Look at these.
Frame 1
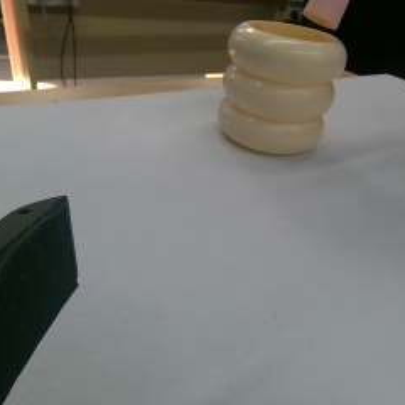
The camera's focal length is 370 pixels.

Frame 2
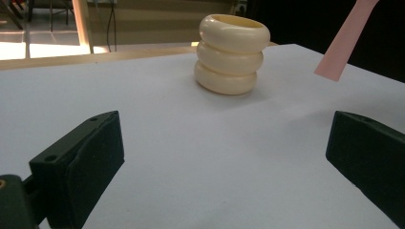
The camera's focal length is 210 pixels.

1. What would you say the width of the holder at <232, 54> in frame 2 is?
95 millimetres
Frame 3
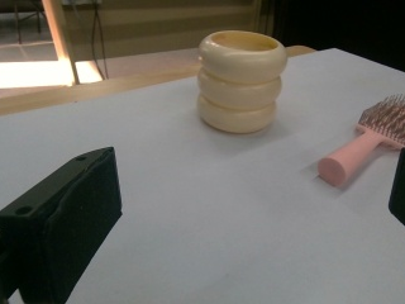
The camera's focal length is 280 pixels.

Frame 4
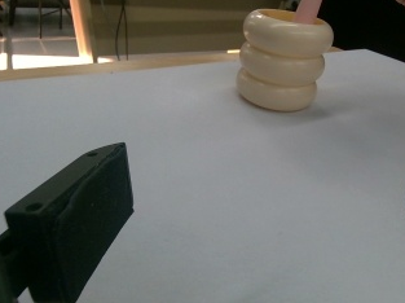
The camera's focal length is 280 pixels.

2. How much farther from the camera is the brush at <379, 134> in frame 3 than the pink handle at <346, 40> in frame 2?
79 millimetres
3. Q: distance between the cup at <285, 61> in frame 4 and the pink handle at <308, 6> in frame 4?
68 millimetres
